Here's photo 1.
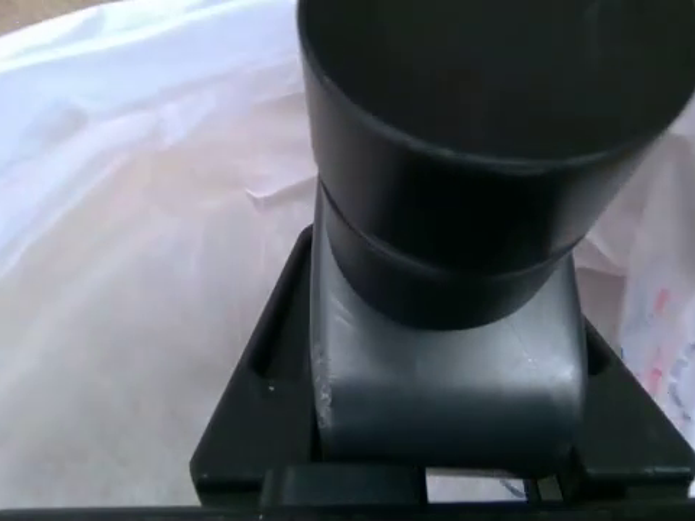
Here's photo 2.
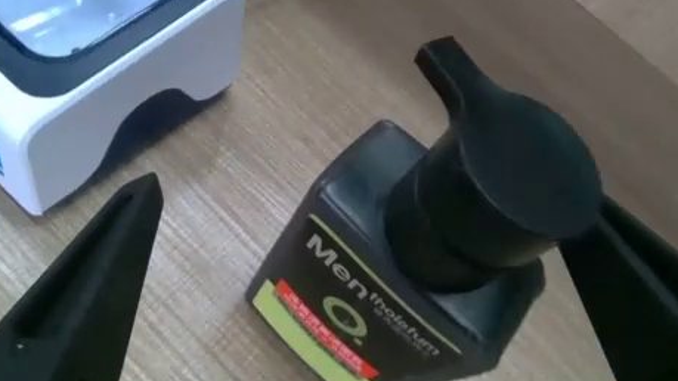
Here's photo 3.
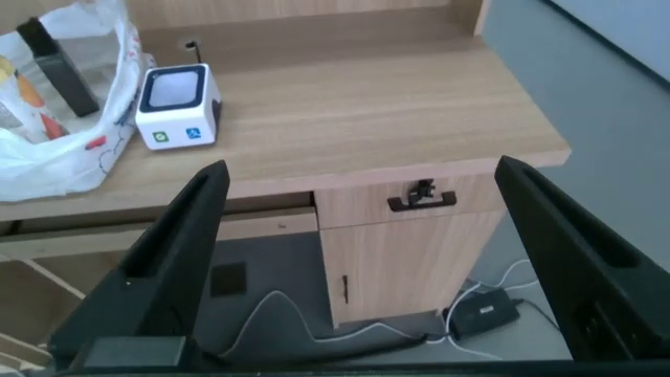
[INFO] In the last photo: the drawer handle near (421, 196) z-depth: 522 mm
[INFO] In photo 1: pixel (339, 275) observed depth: 73 mm
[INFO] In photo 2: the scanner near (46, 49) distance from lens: 148 mm
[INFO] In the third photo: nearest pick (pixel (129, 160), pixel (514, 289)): Pixel (129, 160)
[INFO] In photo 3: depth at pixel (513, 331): 1064 mm
